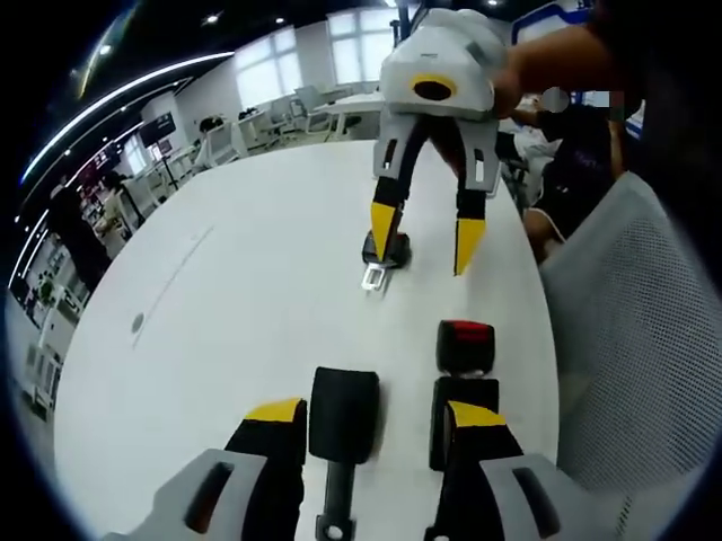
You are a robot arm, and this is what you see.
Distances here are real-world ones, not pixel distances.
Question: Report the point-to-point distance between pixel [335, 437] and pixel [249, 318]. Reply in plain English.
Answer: Roughly 174 mm in a straight line.

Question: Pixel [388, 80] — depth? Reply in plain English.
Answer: About 137 mm.

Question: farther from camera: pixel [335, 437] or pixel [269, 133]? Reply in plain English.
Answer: I'd go with pixel [269, 133].

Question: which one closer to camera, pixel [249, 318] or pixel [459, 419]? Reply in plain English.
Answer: Pixel [459, 419] is closer to the camera.

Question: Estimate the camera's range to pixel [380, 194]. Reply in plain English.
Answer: Maybe 188 mm.

